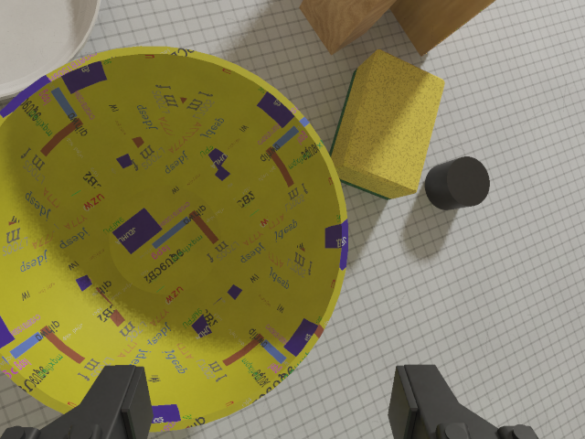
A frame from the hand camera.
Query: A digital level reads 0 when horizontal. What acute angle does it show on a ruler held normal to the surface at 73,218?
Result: 44 deg
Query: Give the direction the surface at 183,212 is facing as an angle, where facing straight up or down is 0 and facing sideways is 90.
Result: 0 deg
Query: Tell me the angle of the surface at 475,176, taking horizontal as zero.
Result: 0 deg
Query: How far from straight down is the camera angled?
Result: 18 deg
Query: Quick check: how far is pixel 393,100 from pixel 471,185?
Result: 9 cm
